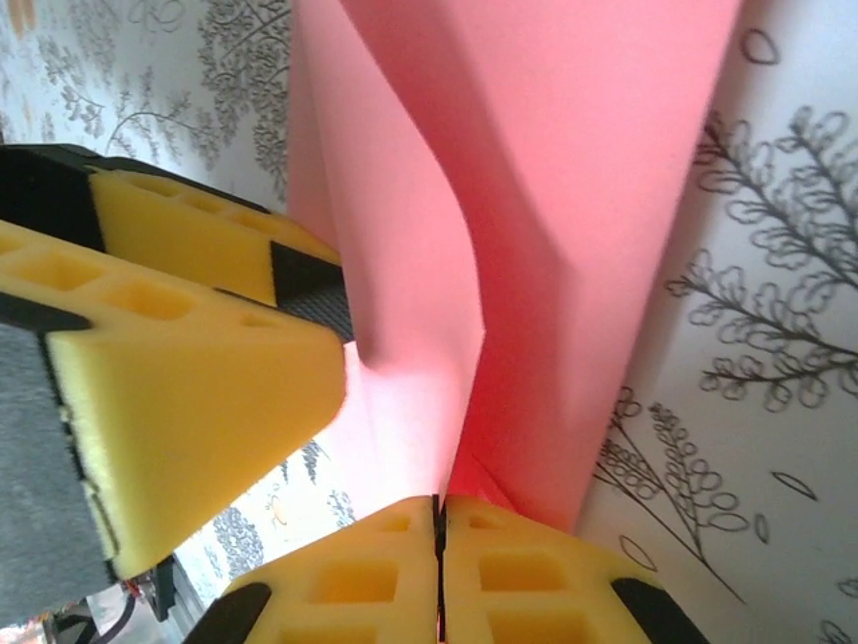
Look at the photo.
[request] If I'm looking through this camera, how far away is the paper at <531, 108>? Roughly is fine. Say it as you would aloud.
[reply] eight centimetres
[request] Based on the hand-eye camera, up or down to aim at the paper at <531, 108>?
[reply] up
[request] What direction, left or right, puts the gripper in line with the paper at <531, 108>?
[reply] right
